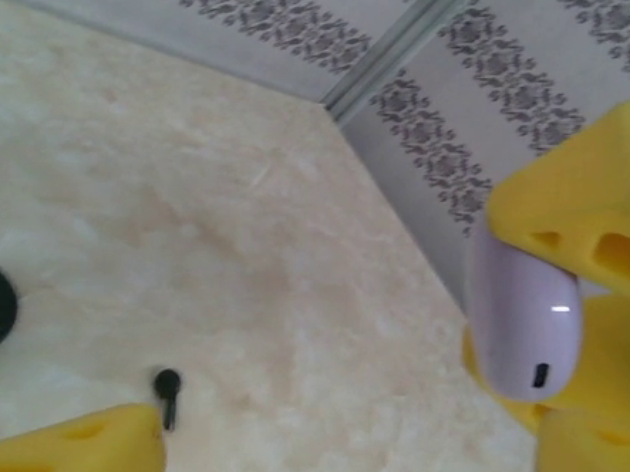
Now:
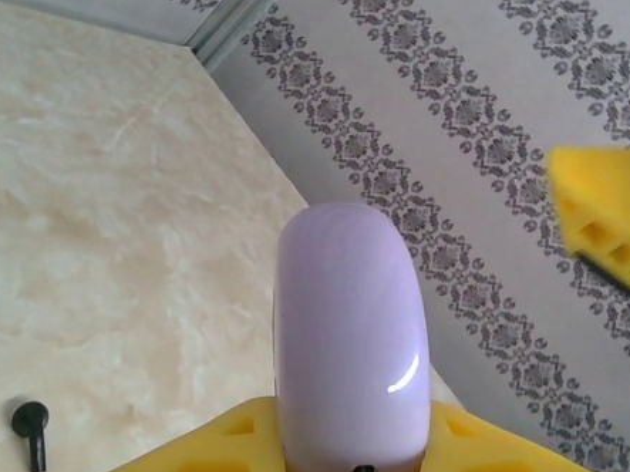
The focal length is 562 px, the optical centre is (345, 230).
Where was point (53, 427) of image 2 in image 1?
[186, 395]
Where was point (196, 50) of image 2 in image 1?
[329, 107]
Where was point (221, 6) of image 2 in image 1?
[354, 69]
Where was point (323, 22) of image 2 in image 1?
[447, 84]
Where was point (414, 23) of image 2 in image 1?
[535, 85]
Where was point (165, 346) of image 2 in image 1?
[282, 350]
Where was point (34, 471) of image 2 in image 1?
[167, 427]
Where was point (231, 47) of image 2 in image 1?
[360, 106]
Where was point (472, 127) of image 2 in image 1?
hidden
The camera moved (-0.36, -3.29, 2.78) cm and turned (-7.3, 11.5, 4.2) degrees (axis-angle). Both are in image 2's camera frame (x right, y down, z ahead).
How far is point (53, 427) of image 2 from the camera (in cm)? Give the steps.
Match in image 1: (186, 395)
Lens distortion: small
With the camera's turn undone = (186, 395) rotated by (7.3, -11.5, -4.2) degrees = (73, 345)
Parallax in y = 345 - 427 = -82 px
Pixels from centre = 345 - 230 = 115 px
Depth = (focal length * move down - pixels from centre * move ahead) / parallax = (562 * (-3.29) - 115 * 2.78) / (-82) = (-1848.98 - 319.7) / (-82) = -2168.68 / (-82) = 26.4 cm
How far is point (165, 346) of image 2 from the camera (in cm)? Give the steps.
Match in image 1: (282, 350)
Lens distortion: small
With the camera's turn undone = (282, 350) rotated by (7.3, -11.5, -4.2) degrees = (173, 289)
Parallax in y = 289 - 346 = -57 px
Pixels from centre = 289 - 230 = 59 px
Depth = (focal length * move down - pixels from centre * move ahead) / parallax = (562 * (-3.29) - 59 * 2.78) / (-57) = (-1848.98 - 164.02) / (-57) = -2013 / (-57) = 35.3 cm
